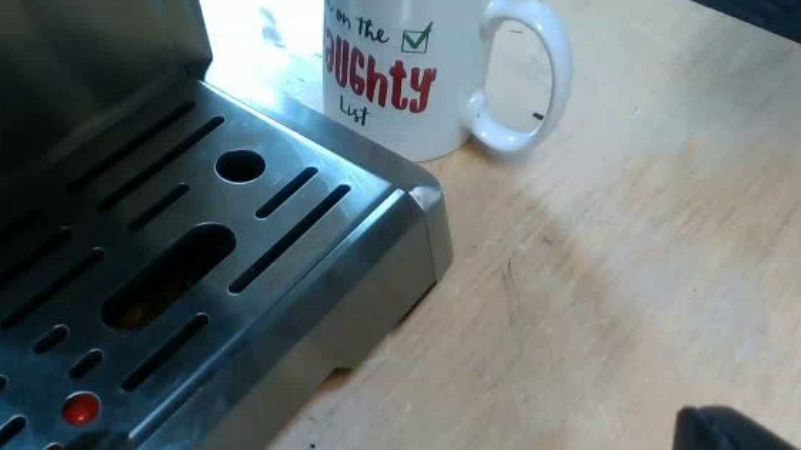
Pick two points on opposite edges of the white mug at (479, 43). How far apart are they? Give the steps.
Physical span ≈ 10.7 cm
Edge pixels: (324, 43), (568, 43)
Span in the image = 568 - 324 = 244 px
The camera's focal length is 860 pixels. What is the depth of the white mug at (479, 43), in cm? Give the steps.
Depth = focal length · physical span / span in the image = 860 · 10.7 / 244 = 37.7 cm
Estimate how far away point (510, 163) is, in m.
0.428
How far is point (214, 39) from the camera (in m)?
0.472
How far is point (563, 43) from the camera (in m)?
0.367
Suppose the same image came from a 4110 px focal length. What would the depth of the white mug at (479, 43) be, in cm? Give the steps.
Depth = focal length · physical span / span in the image = 4110 · 10.7 / 244 = 180.2 cm
